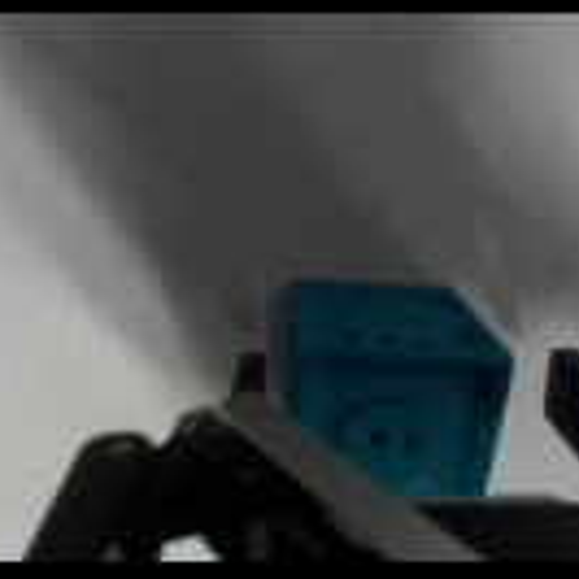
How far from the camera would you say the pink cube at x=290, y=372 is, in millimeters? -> I can't see the pink cube here.
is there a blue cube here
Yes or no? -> Yes
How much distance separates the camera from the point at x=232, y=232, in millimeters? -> 166 mm
